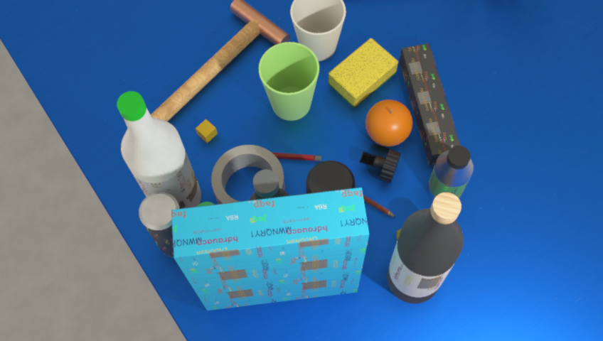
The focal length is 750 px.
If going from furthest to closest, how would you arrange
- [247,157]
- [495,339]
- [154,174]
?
[247,157], [495,339], [154,174]

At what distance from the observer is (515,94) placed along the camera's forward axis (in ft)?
3.890

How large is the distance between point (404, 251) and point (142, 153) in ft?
1.116

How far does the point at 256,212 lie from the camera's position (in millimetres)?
832

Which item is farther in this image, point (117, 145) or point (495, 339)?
point (117, 145)

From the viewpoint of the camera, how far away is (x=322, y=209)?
0.831 metres

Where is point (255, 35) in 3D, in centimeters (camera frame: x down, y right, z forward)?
(-21.9, -7.4, 121.9)

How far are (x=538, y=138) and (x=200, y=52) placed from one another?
55.3 cm

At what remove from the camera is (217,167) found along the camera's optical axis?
1095mm

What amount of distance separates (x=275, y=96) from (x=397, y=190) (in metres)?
0.231

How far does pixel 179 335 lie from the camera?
6.059 ft

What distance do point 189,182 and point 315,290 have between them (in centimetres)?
22.8

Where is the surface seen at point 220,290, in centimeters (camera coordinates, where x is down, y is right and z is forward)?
(15.4, -10.4, 96.6)

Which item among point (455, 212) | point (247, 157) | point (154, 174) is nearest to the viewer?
point (455, 212)

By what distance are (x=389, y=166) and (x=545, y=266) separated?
26.4 cm

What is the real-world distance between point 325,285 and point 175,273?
227mm

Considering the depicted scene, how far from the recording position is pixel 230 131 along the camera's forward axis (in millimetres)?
1170

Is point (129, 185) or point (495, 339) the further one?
point (129, 185)

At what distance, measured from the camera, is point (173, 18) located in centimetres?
125.3

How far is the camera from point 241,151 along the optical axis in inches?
43.47

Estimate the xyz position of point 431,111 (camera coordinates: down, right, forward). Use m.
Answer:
(-0.088, 0.195, 1.132)

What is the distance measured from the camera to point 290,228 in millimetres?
824

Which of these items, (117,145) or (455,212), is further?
(117,145)
